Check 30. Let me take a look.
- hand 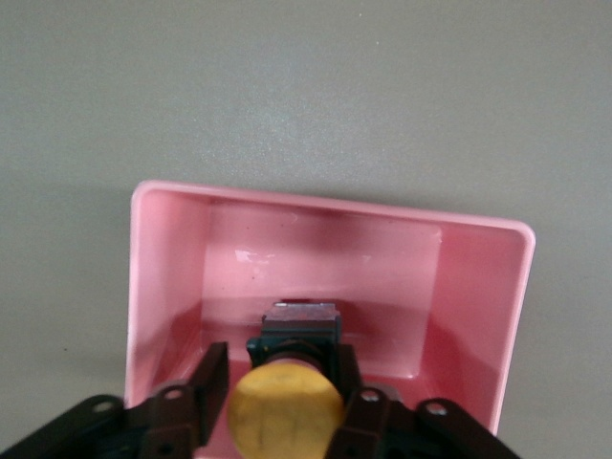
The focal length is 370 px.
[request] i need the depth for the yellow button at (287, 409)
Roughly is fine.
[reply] 113 mm
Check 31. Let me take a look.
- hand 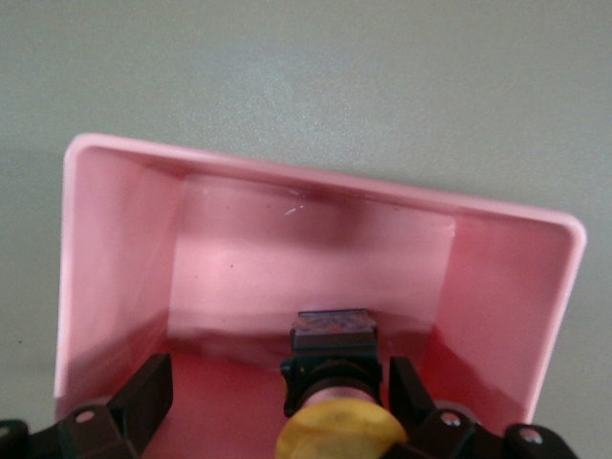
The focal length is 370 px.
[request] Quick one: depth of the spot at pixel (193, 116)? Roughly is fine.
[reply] 166 mm
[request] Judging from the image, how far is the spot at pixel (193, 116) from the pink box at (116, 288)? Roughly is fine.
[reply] 83 mm
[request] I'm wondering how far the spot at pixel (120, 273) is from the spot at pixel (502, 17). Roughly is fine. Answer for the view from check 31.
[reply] 185 mm
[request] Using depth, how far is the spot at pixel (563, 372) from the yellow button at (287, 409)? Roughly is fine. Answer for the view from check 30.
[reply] 187 mm
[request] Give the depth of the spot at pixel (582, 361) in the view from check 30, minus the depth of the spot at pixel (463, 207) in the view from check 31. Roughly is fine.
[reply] 93 mm
